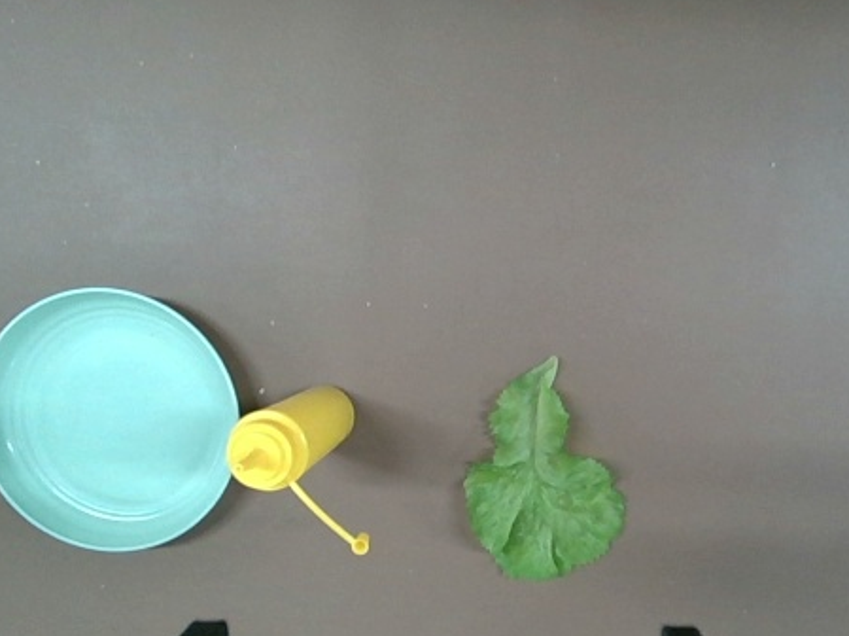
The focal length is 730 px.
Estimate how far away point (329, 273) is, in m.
0.548
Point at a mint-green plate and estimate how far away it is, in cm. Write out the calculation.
Pixel: (106, 406)
Edges: (87, 548), (121, 291)
Apparent size = √((121 - 87)² + (548 - 291)²) = 259 px
Real size ≈ 19.7 cm
Distance from the camera = focal length × real size / apparent size = 730 × 19.7 / 259 = 55.5 cm
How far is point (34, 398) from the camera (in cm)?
55.3
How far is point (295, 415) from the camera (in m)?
0.441
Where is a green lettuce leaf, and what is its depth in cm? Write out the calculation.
Pixel: (547, 506)
Edges: (496, 404), (574, 567)
Apparent size = √((574 - 496)² + (567 - 404)²) = 181 px
Real size ≈ 14.2 cm
Distance from the camera = focal length × real size / apparent size = 730 × 14.2 / 181 = 57.3 cm
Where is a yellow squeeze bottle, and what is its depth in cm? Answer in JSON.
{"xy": [282, 438], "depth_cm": 41.2}
